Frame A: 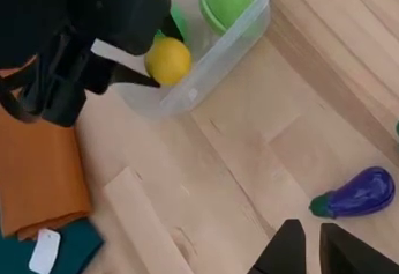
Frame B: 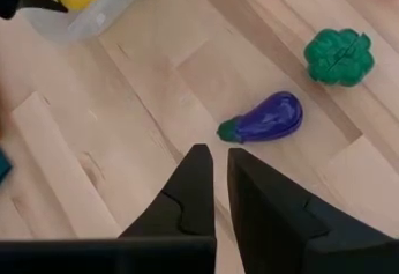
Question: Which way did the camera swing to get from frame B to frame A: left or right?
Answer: left

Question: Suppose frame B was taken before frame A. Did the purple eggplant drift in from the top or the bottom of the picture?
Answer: the top

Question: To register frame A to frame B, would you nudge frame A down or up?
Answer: up

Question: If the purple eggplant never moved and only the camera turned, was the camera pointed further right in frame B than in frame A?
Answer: yes

